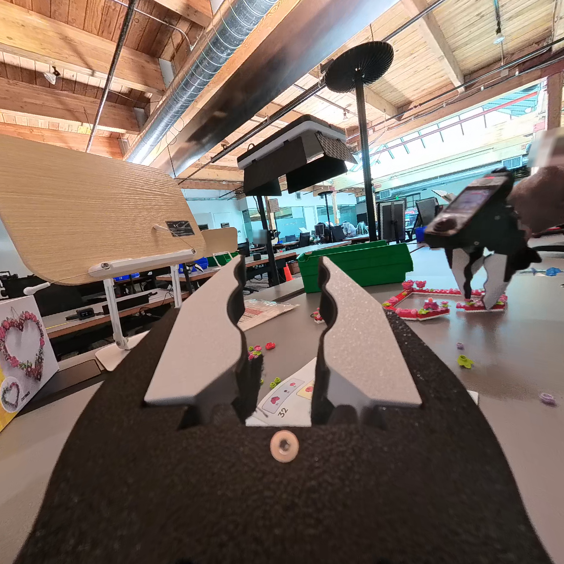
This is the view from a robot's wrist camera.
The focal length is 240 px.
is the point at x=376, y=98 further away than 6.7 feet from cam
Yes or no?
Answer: Yes.
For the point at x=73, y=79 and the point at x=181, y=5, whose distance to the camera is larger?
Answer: The point at x=73, y=79.
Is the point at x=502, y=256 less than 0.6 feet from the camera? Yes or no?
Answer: No.
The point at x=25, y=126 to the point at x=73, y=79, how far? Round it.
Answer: About 5 feet.
